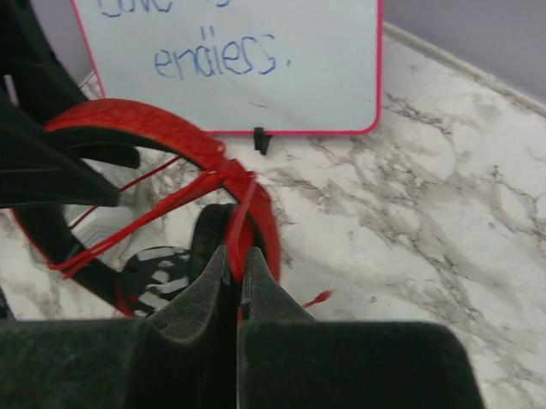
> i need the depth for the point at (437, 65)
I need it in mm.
493 millimetres.
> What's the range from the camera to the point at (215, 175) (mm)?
210 millimetres.
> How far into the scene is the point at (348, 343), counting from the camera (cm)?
3.2 centimetres.
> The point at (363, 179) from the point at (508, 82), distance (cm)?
20.9 centimetres.
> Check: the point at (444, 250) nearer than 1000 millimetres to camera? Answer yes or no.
Yes.
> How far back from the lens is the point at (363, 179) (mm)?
473 millimetres.
